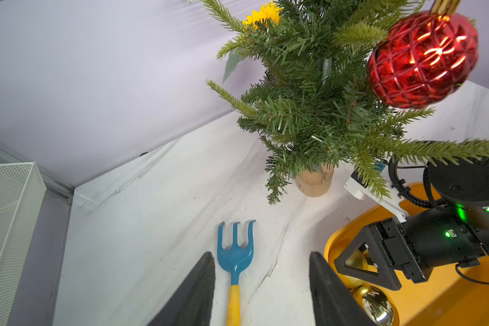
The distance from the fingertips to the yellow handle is 270 millimetres.
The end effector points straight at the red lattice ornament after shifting 102 millimetres right and 83 millimetres up.
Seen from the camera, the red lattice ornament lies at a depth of 121 millimetres.
